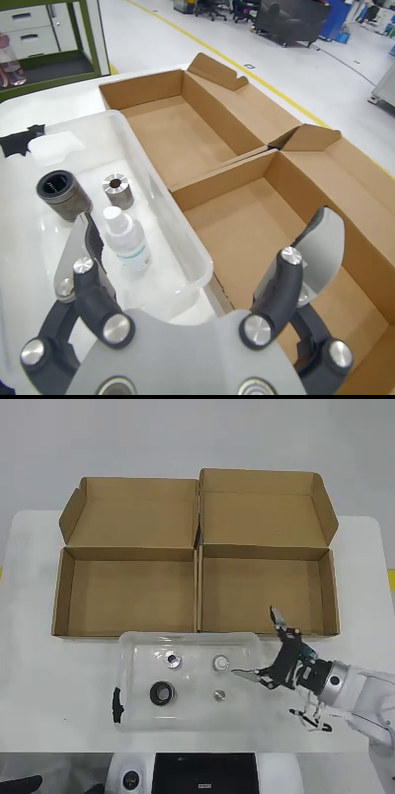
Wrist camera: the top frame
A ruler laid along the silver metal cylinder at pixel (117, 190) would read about 6.2cm.
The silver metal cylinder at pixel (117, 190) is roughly 3.5cm across.
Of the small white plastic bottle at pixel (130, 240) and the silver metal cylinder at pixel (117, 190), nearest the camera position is the small white plastic bottle.
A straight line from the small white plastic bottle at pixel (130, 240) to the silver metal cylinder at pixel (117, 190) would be 11.9cm long.
